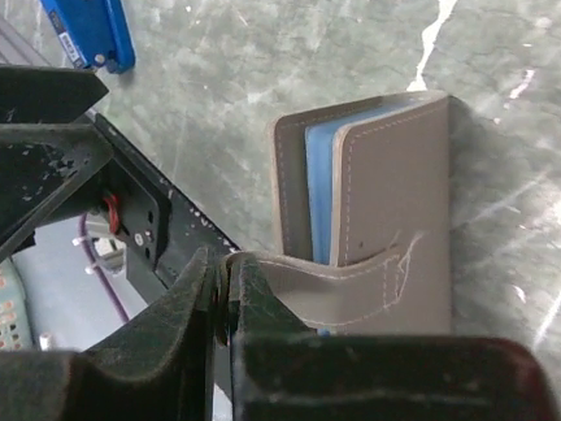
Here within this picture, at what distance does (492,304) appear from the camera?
19.8 centimetres

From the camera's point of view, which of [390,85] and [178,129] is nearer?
[390,85]

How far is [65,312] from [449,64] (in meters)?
0.57

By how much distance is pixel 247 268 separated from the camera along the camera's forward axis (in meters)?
0.12

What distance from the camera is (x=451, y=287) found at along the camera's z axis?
0.683ft

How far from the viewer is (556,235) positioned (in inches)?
6.83

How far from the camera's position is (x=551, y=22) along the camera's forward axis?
15.7 centimetres

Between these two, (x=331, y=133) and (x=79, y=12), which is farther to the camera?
(x=79, y=12)

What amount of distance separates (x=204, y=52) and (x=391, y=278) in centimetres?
17.9

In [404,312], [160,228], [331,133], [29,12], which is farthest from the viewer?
[29,12]

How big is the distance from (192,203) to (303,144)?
0.653 ft

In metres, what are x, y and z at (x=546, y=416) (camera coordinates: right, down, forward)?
(0.017, 0.013, 0.033)

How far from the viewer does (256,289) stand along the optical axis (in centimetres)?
10.8

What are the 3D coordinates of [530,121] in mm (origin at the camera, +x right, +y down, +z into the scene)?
(81, -29, 169)

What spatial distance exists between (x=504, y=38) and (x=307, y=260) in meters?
0.10

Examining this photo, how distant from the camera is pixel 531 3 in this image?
15.9cm

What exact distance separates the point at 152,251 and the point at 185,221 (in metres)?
0.05

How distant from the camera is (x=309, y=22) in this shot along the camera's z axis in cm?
22.4

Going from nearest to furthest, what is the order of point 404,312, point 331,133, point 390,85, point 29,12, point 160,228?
point 331,133, point 404,312, point 390,85, point 160,228, point 29,12

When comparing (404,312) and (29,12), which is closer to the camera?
(404,312)

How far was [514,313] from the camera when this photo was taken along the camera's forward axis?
19.2 cm

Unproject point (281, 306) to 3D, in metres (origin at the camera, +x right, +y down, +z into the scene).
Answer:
(0.000, 0.018, 0.099)

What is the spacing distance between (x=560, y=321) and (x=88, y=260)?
0.44 metres
